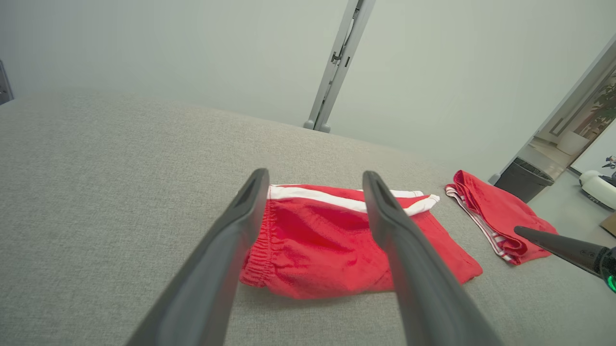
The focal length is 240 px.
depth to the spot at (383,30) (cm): 77.0
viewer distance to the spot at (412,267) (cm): 6.5
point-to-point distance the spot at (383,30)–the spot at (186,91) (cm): 68.7
